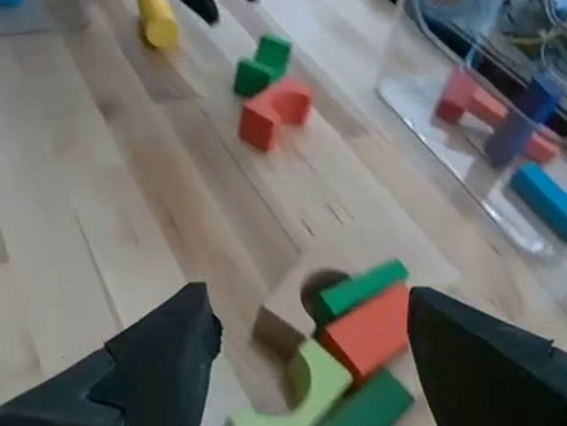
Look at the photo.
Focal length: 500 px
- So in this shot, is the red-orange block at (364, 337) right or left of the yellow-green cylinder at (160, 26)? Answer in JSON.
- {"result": "right"}
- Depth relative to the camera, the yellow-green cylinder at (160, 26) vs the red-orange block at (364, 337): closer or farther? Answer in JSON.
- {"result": "farther"}
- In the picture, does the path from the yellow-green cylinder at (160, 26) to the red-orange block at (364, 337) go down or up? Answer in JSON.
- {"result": "down"}
